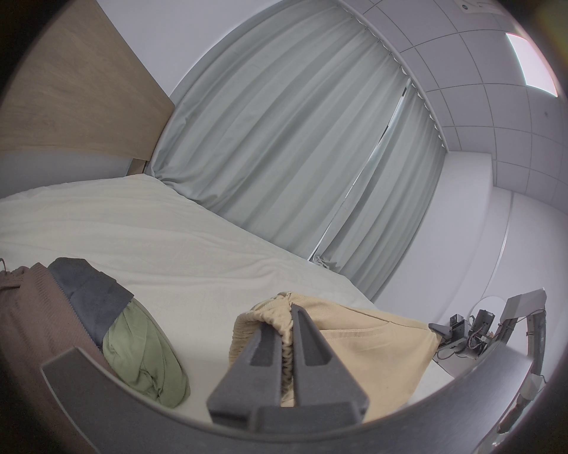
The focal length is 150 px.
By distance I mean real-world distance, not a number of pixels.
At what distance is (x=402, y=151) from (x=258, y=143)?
1.47 m

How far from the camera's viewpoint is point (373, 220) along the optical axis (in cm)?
140.1

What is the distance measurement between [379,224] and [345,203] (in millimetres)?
555

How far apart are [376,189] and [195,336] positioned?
5.163 feet

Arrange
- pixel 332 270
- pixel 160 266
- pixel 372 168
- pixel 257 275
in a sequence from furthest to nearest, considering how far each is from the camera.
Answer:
pixel 332 270 → pixel 372 168 → pixel 257 275 → pixel 160 266

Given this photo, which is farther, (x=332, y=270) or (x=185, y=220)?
(x=332, y=270)

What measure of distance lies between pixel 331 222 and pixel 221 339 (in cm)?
122.2

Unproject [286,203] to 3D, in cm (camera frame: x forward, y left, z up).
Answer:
(112.4, -1.6, 17.9)

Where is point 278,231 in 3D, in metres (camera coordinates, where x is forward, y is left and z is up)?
(1.189, 0.045, -0.030)

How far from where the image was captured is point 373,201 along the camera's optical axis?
130.8 centimetres

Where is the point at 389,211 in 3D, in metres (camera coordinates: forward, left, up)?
(1.454, -1.139, 0.176)

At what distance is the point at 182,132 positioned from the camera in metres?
0.76

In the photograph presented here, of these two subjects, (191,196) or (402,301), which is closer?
(191,196)

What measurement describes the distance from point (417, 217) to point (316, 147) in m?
1.71

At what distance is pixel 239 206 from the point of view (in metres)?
1.03

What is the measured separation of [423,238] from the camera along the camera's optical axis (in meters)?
1.63

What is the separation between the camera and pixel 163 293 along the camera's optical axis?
0.24 meters

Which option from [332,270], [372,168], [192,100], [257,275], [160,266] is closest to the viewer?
[160,266]

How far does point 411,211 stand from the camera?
5.094 ft

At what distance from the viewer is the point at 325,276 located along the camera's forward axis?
1.13 m

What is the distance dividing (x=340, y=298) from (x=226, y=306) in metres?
0.71

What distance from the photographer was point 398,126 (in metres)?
1.20

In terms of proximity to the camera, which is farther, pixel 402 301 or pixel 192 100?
pixel 402 301
